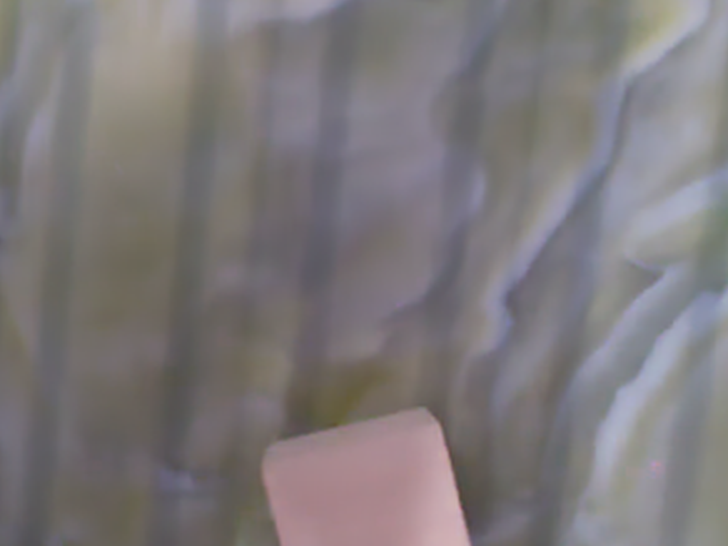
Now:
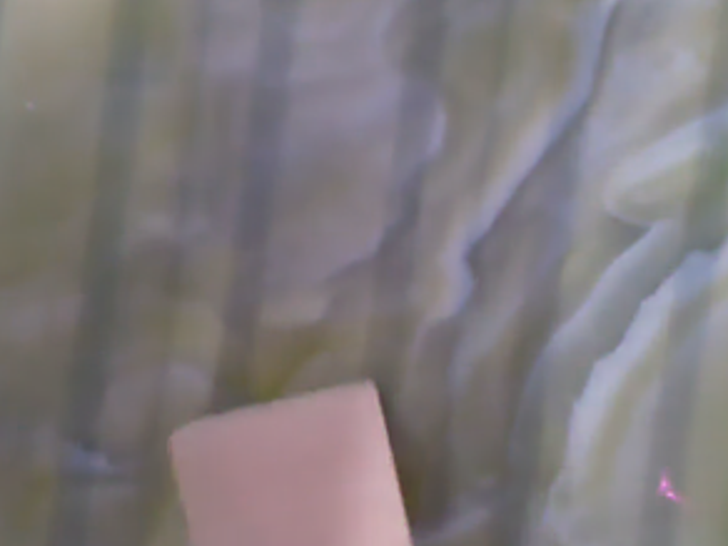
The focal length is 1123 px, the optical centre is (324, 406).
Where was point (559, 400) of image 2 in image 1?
[587, 422]
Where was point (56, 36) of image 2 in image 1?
[140, 111]
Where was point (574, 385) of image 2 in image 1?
[599, 409]
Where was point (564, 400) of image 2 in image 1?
[591, 422]
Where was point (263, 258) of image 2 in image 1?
[326, 303]
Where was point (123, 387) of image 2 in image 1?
[205, 418]
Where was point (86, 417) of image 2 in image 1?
[172, 445]
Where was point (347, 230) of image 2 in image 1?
[400, 278]
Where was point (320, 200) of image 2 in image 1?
[375, 252]
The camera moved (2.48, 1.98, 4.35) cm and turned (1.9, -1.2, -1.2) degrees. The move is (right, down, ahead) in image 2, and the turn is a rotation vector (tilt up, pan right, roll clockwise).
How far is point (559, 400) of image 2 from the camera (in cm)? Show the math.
Same point in image 1: (587, 422)
Lens distortion: small
Without the rotation = (587, 422) rotated by (-1.9, 1.2, 1.2) degrees = (611, 465)
Parallax in y = 465 - 400 = 65 px
Pixels from centre = 465 - 406 = 59 px
Depth = (focal length · move down - pixels from centre · move ahead) / parallax = (1123 · 1.98 - 59 · 4.35) / 65 = (2223.54 - 256.65) / 65 = 1966.89 / 65 = 30.3 cm
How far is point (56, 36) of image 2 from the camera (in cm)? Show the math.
Same point in image 1: (140, 111)
Lens distortion: small
Without the rotation = (140, 111) rotated by (-1.9, 1.2, 1.2) degrees = (171, 148)
Parallax in x = 171 - 56 = 115 px
Pixels from centre = 171 - 324 = -153 px
Depth = (focal length · move right - pixels from centre · move ahead) / parallax = (1123 · 2.48 - (-153) · 4.35) / 115 = (2785.04 - (-665.55)) / 115 = 3450.59 / 115 = 30.0 cm
